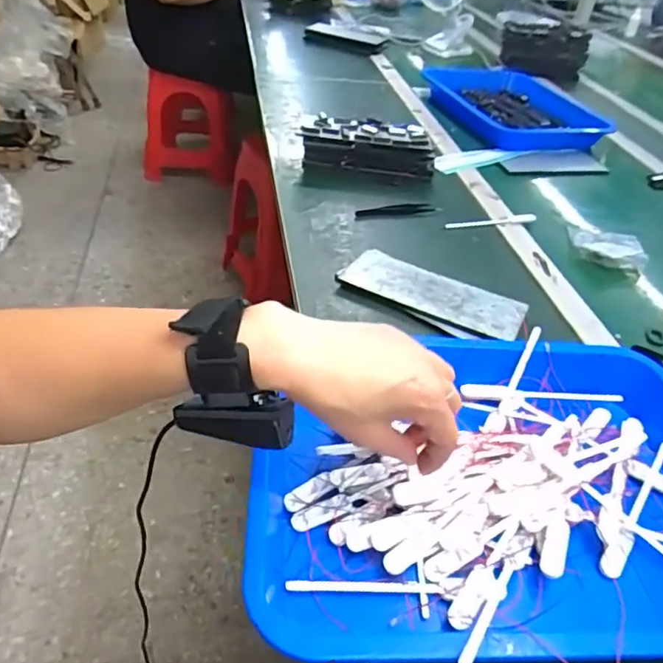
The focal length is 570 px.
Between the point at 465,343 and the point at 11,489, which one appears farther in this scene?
the point at 11,489

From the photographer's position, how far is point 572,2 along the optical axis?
197.2cm

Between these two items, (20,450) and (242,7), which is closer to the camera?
(20,450)

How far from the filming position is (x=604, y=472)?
0.435 m

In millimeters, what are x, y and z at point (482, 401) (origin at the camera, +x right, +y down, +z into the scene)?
(135, 62, 507)

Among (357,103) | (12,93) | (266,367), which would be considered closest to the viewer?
(266,367)

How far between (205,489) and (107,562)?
0.777 ft

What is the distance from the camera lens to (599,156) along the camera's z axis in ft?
3.410

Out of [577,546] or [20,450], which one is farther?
[20,450]

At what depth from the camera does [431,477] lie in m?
0.405

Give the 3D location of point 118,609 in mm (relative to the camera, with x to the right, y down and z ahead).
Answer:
(-384, 501, 1027)

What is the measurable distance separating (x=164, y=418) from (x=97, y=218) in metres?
1.136

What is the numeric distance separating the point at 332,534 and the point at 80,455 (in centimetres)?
103.1

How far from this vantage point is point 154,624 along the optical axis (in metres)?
1.029

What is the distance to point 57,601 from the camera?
40.57 inches

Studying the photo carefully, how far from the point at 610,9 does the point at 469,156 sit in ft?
4.990

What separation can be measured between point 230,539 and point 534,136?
0.966m

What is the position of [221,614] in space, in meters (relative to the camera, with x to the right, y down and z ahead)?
(-0.204, 0.523, 1.052)

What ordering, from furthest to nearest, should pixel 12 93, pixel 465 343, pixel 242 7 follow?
pixel 12 93 > pixel 242 7 > pixel 465 343

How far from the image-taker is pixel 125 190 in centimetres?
217.0

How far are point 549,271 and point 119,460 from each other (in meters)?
1.005

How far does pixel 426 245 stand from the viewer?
741 millimetres

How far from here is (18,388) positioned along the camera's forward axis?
0.317 metres
